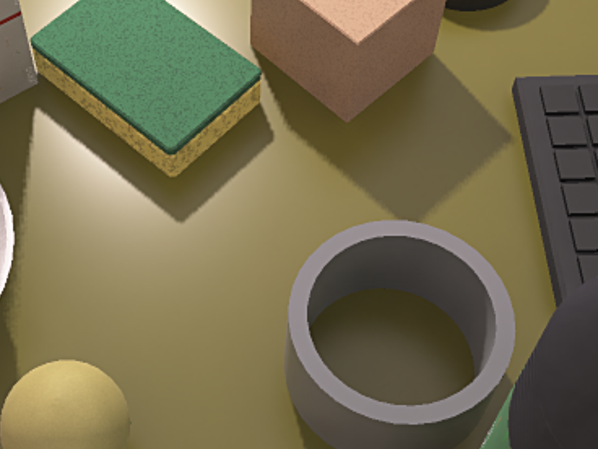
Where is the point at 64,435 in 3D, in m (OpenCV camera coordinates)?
(-0.090, 0.081, 0.435)

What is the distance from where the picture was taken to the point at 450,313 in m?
0.52

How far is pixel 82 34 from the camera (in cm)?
56.5

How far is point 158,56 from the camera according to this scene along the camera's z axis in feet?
1.84

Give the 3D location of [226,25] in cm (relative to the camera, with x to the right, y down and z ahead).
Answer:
(-3.8, -10.5, 60.5)

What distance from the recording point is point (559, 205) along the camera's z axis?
21.29 inches

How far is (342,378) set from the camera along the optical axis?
50.6 cm

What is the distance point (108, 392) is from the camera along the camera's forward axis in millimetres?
451

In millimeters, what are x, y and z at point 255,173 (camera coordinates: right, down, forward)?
(-21, -25, 558)

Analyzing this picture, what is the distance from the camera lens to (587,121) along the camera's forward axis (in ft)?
1.85

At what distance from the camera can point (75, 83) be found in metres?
0.56

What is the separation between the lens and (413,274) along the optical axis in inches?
20.27
